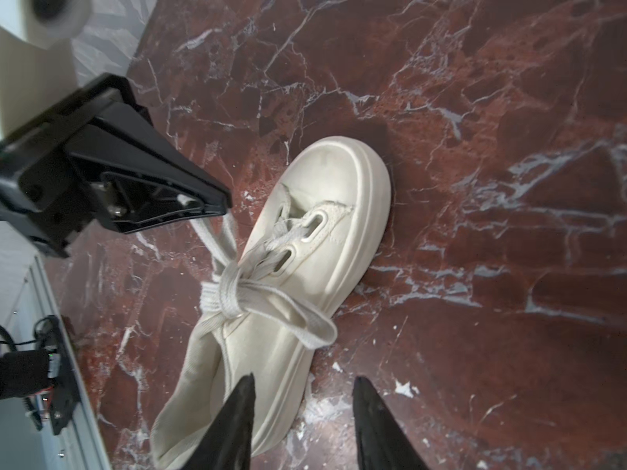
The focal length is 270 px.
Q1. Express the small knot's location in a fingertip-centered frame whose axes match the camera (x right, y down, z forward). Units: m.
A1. (-0.041, -0.011, 0.063)

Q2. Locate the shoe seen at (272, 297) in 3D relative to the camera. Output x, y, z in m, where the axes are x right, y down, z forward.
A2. (-0.018, 0.037, 0.171)

